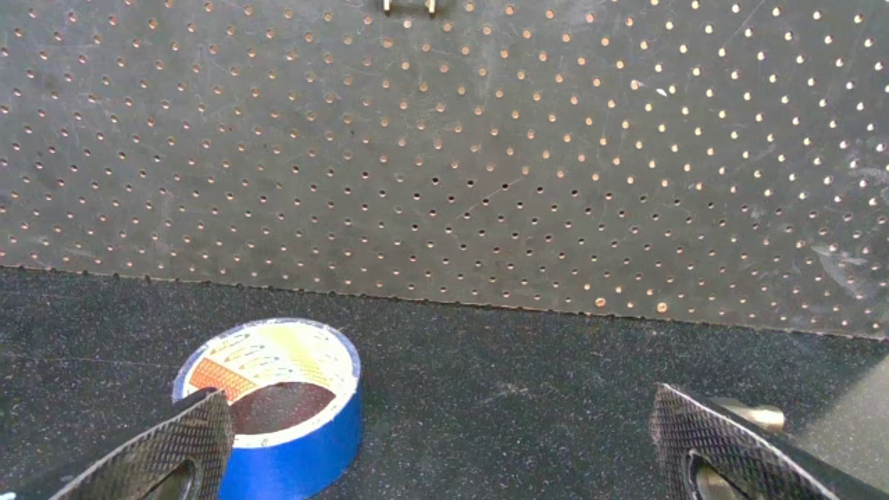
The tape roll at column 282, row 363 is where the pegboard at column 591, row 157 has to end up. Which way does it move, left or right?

Left.

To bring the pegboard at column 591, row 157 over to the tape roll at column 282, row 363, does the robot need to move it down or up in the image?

Down.

